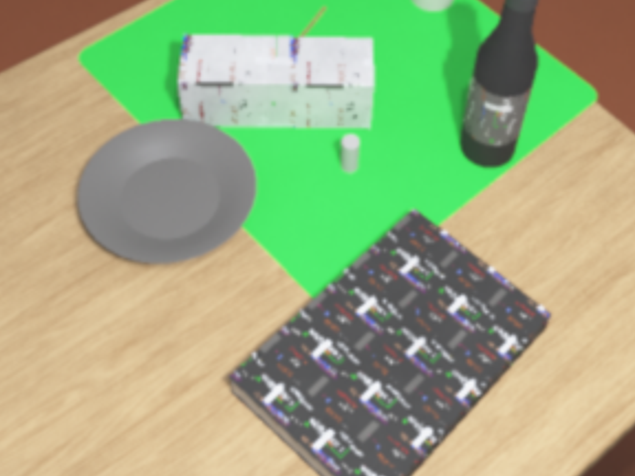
lens-to-pixel (217,56) distance (mm) = 1043
range to the book at (389,360) (mm) = 913
range the plate at (166,190) to pixel (217,56) (mm) = 144
proximity winner pixel (523,45) vs pixel (450,5) = pixel (523,45)
the plate at (166,190) distance to camera (mm) = 1037
